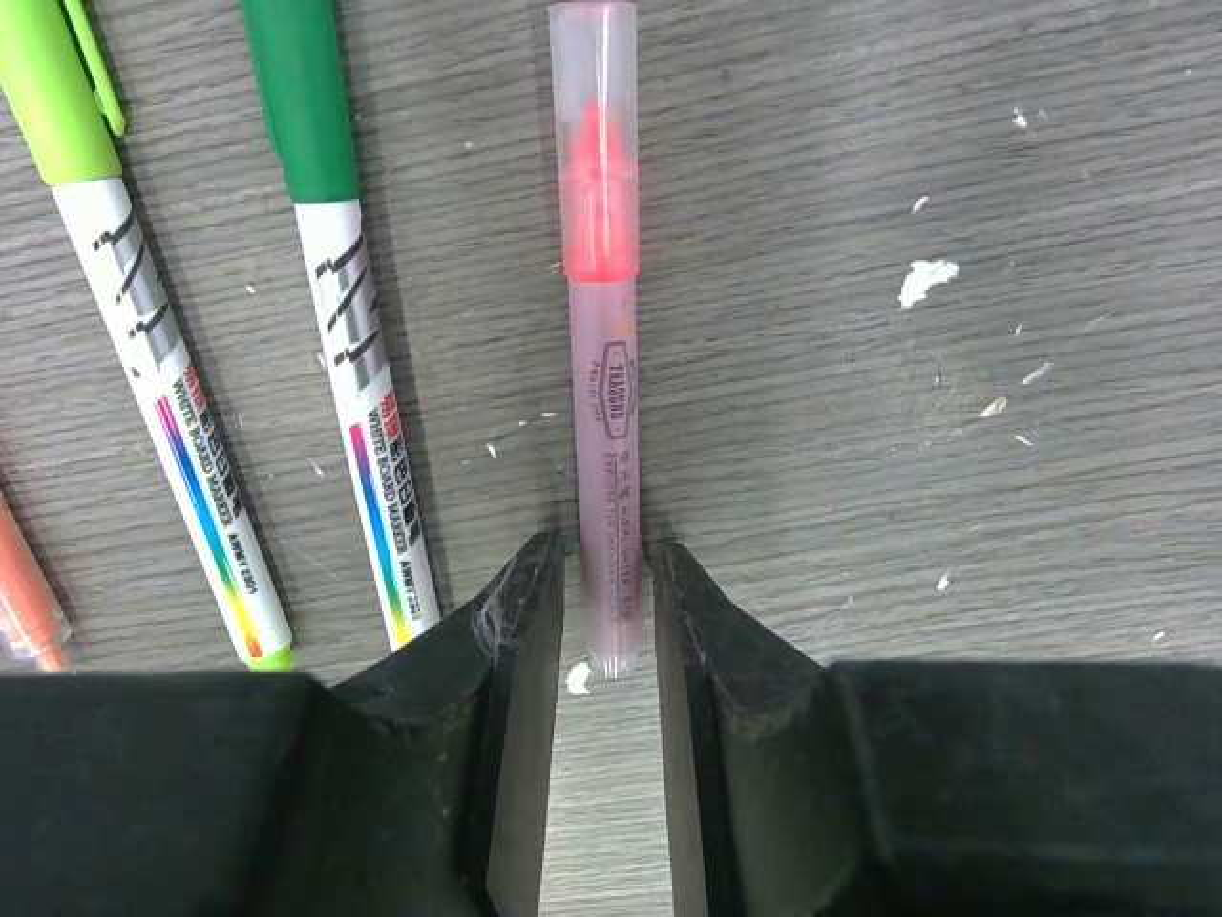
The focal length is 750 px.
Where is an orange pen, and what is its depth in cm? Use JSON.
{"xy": [35, 629], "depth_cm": 15.2}
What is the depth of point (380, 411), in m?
0.130
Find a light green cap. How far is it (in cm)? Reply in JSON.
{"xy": [62, 94], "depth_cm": 11.0}
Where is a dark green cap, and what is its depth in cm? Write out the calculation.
Location: (291, 33)
Endpoints: (264, 105), (343, 93)
Size in the image = √((343 − 264)² + (105 − 93)²) = 80 px
True size ≈ 1.2 cm
Depth = focal length × true size / size in the image = 750 × 1.2 / 80 = 11.2 cm
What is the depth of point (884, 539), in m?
0.148
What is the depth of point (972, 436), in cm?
13.8
